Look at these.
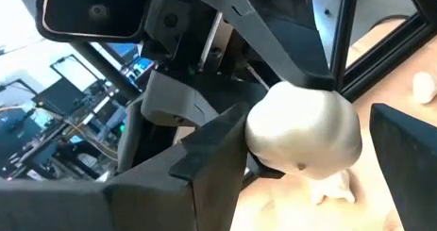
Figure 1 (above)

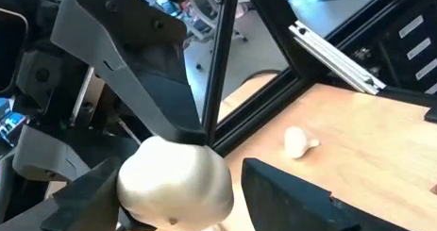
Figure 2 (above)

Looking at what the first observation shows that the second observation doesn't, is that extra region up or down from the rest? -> down
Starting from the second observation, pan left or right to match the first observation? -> left
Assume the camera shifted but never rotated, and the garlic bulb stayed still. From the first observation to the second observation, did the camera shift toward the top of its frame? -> yes
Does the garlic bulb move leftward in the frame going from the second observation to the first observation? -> no
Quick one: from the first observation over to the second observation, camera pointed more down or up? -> up
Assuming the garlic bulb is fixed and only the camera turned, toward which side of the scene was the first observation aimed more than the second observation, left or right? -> left
